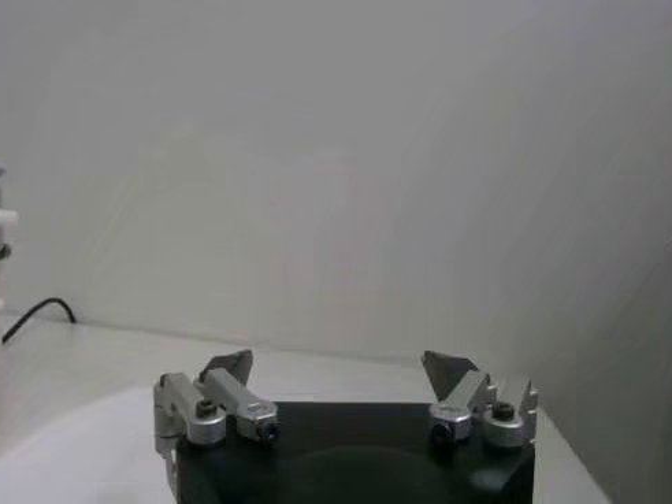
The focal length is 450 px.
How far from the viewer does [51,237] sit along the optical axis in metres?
0.629

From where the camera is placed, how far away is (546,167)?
1.796ft

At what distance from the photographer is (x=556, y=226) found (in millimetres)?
556

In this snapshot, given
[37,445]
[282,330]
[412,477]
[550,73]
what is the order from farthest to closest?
[282,330]
[550,73]
[37,445]
[412,477]

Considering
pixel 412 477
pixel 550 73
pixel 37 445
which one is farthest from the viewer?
pixel 550 73

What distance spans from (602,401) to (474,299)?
0.690 feet

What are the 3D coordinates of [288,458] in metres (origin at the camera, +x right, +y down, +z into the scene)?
(-0.015, 0.062, 0.133)

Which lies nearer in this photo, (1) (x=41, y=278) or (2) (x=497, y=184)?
(2) (x=497, y=184)

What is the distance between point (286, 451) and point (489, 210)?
1.590 feet

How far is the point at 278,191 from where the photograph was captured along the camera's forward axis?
58.4 cm

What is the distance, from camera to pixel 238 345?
606 millimetres

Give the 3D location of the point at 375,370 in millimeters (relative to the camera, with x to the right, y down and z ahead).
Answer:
(49, 147, 560)

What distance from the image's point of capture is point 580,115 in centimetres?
53.5

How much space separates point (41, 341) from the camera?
562 millimetres

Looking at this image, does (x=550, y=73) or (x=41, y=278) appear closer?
(x=550, y=73)

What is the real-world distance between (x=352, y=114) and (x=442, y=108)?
11.0 cm

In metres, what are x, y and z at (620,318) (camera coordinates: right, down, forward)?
(0.351, 0.082, 0.564)

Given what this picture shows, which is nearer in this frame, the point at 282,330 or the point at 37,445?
the point at 37,445

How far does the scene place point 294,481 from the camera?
12.2 centimetres

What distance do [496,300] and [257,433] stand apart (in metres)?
0.492

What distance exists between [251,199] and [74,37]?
32.3cm

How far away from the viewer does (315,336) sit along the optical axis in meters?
0.606

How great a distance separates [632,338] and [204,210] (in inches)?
22.47
